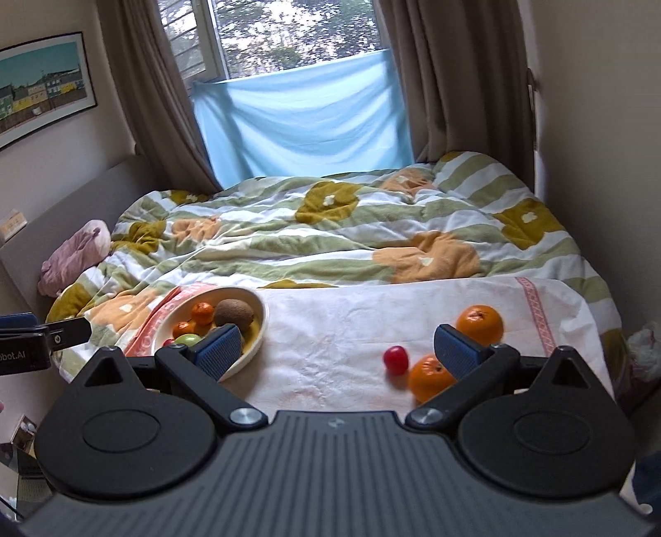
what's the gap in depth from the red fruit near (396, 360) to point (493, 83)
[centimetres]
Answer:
74.3
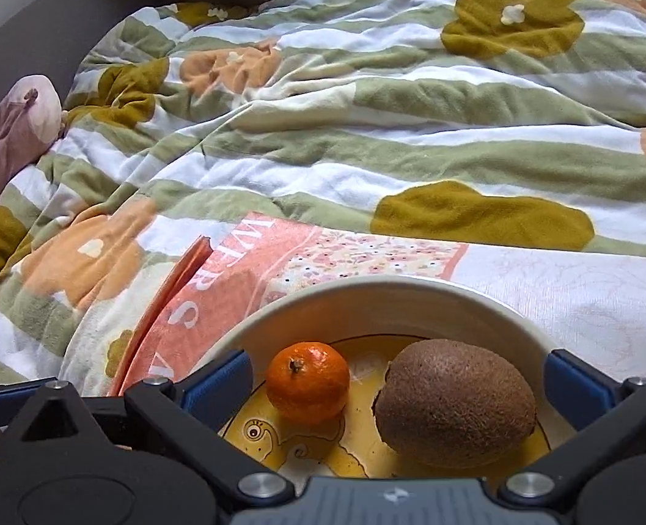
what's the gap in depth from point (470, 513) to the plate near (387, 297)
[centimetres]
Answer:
16.2
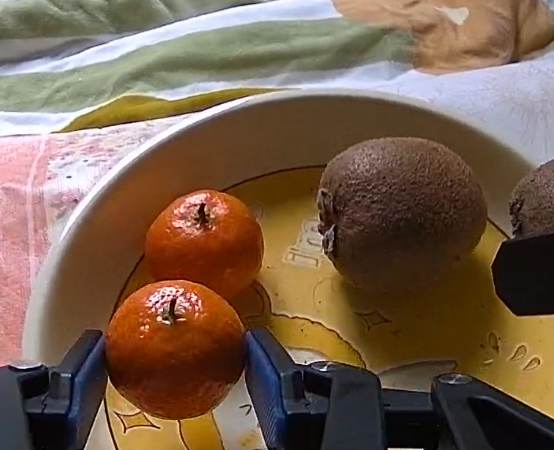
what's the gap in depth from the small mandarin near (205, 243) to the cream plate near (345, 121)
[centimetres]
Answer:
4.8
